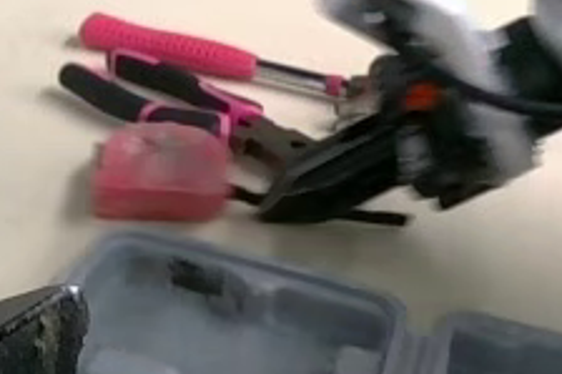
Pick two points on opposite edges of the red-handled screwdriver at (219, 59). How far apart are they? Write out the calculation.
True span ≈ 14.0 cm
Edge pixels: (82, 27), (343, 88)
Span in the image = sqrt((343 - 82)^2 + (88 - 27)^2) = 268 px
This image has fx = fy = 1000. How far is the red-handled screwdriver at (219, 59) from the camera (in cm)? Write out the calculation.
Depth = focal length * true span / span in the image = 1000 * 14.0 / 268 = 52.2 cm
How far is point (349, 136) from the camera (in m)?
0.392
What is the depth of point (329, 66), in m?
0.528
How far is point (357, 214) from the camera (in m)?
0.405
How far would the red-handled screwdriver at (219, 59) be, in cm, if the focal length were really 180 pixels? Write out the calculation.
Depth = focal length * true span / span in the image = 180 * 14.0 / 268 = 9.4 cm
